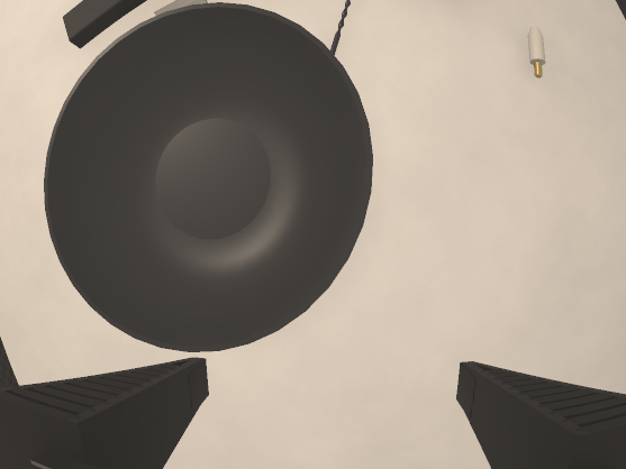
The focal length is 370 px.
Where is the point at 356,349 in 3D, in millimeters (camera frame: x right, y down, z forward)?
(26, 68, 212)

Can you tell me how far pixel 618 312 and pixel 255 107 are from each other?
11.26 inches

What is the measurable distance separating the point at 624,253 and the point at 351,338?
206mm

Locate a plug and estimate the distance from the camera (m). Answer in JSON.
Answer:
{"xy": [536, 49], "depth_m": 0.192}

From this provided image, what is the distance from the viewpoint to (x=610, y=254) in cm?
20.2

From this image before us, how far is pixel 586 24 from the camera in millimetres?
198

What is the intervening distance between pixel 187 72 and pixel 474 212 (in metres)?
0.19

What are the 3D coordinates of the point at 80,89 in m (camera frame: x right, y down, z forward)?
(-0.131, -0.081, 0.170)

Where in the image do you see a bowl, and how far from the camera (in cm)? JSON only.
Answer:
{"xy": [208, 176], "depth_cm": 21.0}

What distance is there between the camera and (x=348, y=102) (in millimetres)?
166

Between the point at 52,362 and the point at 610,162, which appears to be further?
the point at 52,362

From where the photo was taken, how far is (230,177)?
209 mm

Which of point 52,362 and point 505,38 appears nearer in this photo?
point 505,38

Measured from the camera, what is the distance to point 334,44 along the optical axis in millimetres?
205

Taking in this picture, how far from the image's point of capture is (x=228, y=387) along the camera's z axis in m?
0.22

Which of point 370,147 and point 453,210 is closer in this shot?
point 370,147

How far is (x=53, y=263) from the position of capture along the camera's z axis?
0.22 m

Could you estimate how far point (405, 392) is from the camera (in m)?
0.21

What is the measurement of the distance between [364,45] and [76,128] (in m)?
0.18
